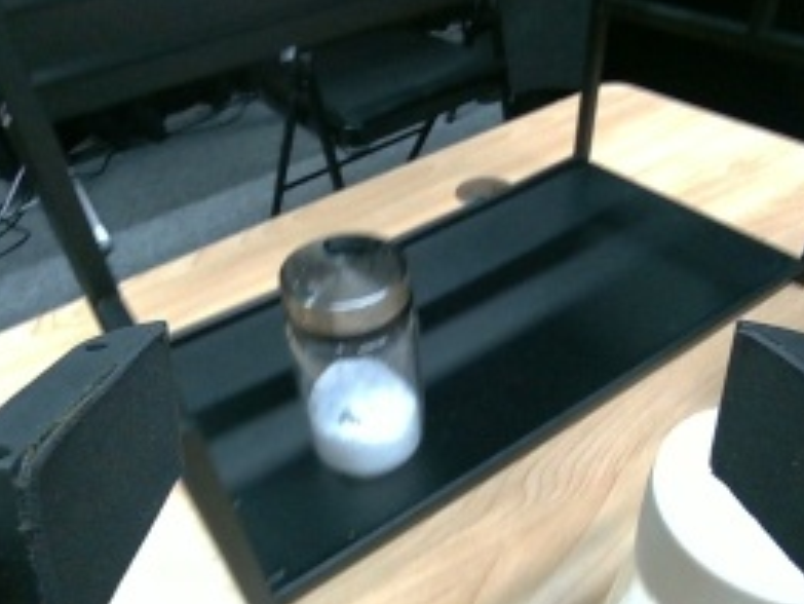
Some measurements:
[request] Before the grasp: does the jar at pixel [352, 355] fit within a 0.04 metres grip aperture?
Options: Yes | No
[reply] No
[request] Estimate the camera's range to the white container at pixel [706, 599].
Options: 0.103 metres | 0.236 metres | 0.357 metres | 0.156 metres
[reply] 0.156 metres
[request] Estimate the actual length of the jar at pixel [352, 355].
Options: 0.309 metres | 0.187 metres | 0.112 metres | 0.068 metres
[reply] 0.112 metres
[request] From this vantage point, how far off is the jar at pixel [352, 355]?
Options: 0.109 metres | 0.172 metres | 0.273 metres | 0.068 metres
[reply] 0.273 metres
